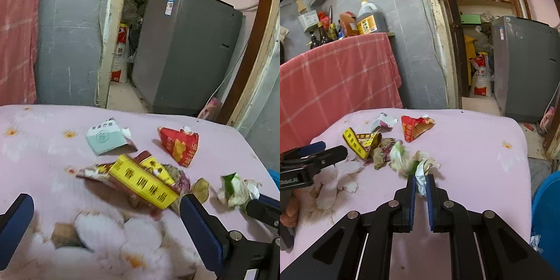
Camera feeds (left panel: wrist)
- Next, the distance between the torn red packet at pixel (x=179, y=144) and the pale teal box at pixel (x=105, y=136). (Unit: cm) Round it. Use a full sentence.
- The Euclidean distance from the torn red packet at pixel (x=179, y=144) to the pale teal box at pixel (x=105, y=136) measures 8 centimetres.
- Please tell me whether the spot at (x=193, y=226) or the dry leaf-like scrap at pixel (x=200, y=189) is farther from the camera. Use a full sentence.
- Checking the spot at (x=193, y=226) against the dry leaf-like scrap at pixel (x=200, y=189), the farther from the camera turns out to be the dry leaf-like scrap at pixel (x=200, y=189).
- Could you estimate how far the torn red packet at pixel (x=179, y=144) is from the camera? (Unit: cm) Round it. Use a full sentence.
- The torn red packet at pixel (x=179, y=144) has a depth from the camera of 20 centimetres.
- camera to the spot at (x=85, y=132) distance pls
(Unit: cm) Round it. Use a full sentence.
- The camera sees the spot at (x=85, y=132) at a depth of 20 centimetres.
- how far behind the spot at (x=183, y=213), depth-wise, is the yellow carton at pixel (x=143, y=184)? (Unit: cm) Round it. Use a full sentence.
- The depth of the yellow carton at pixel (x=143, y=184) exceeds that of the spot at (x=183, y=213) by 2 centimetres.
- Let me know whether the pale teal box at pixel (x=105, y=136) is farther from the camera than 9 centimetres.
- Yes.
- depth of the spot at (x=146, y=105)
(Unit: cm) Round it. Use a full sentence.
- The scene depth at the spot at (x=146, y=105) is 128 centimetres.
